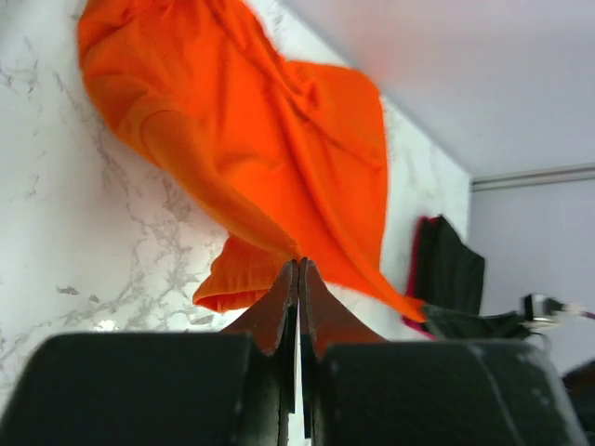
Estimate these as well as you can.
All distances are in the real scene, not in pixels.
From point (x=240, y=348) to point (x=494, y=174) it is 95.0 centimetres.
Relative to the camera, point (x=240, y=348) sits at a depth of 3.6 centimetres.
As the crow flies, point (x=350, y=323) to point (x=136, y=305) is 29.6 centimetres.
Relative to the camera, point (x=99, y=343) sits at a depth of 3.5 centimetres.
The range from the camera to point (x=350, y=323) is 8.4 centimetres.
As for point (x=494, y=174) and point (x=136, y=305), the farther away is point (x=494, y=174).
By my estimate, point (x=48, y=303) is 28.1 centimetres from the camera.
